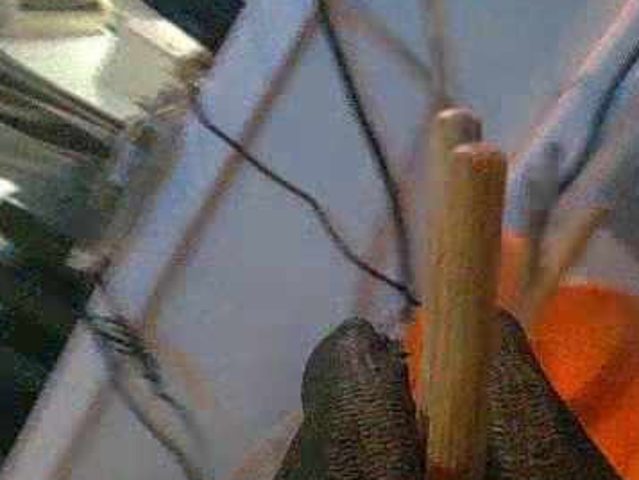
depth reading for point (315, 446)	7.0 centimeters
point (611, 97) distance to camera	45.1 centimeters
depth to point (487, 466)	6.5 centimeters
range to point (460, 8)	44.7 centimeters
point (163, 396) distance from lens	47.9 centimeters
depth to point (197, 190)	48.7 centimeters
